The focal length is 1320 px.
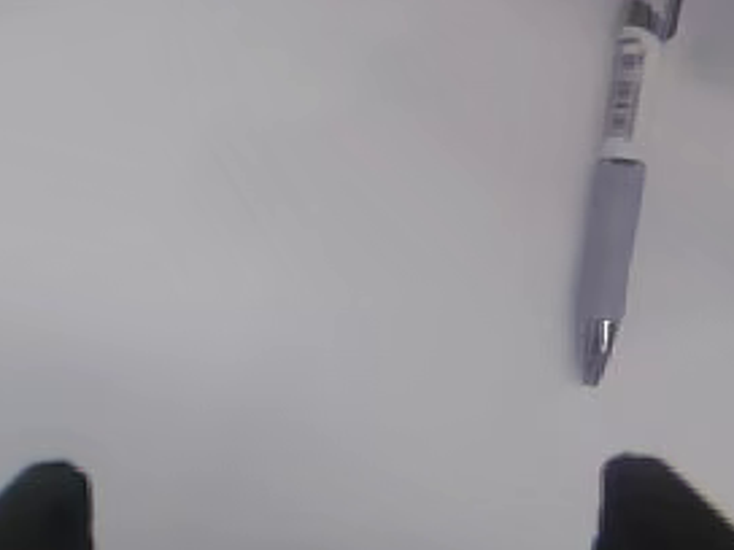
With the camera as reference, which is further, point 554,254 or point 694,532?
point 554,254

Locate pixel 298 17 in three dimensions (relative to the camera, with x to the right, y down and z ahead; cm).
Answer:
(-1.6, -5.9, 30.1)

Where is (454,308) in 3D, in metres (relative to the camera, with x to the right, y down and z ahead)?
(0.020, 0.008, 0.306)

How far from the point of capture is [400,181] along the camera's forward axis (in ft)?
1.00

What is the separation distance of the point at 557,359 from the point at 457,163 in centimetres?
5.1

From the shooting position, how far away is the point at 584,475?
1.020 feet

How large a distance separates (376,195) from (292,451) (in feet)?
0.20

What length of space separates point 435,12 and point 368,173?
0.04 metres

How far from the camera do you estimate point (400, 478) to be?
0.989 ft

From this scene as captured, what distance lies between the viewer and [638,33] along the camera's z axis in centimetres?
31.5

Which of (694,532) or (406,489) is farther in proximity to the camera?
(406,489)

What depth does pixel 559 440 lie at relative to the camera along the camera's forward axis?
31.0 centimetres

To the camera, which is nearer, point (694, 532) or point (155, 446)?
point (694, 532)

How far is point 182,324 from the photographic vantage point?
292mm

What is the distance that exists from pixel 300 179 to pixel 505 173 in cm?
4.9

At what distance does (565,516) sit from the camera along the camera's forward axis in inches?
12.19

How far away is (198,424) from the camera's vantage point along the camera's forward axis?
0.29 meters

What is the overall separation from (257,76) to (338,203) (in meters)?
0.03

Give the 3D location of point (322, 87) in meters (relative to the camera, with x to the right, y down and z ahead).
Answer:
(-0.010, -0.043, 0.302)

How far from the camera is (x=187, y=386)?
292mm

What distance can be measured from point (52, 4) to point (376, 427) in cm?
11.9
